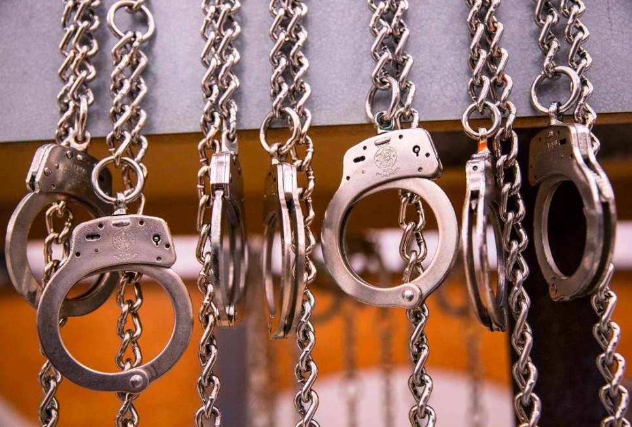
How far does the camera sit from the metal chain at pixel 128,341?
471 mm
